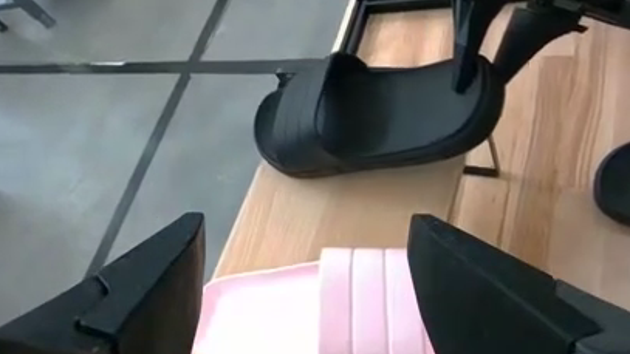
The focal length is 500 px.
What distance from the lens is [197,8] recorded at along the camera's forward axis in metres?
2.534

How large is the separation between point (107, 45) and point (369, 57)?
2419 millimetres

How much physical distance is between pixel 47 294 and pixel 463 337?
227.4cm

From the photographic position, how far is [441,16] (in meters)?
0.713

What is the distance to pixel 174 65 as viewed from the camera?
237.6 cm

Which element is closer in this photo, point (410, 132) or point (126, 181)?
point (410, 132)

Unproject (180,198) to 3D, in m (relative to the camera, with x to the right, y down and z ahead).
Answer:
(-0.537, 0.085, 1.958)

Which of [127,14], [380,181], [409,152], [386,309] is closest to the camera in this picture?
[386,309]

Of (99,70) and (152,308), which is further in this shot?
(99,70)

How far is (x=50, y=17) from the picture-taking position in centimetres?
315.2

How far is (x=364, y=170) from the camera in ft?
1.499

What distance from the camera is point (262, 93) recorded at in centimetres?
204.5

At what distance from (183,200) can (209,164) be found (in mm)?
175

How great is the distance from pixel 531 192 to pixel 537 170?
2.7 centimetres

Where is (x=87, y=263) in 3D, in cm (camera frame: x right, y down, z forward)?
(-93.5, 35.6, 199.6)

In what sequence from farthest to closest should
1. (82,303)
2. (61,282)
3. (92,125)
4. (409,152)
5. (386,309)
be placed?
(92,125) > (61,282) > (409,152) > (386,309) > (82,303)

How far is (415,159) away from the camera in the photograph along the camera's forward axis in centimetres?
41.6

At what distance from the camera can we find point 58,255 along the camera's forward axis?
81.97 inches

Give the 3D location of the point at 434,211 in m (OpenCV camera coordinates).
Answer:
(0.097, 0.027, 0.424)

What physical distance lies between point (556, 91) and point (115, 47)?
258.5 cm

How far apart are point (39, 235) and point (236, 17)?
1370mm

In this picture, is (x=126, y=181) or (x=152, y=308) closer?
(x=152, y=308)

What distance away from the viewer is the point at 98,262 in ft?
6.487
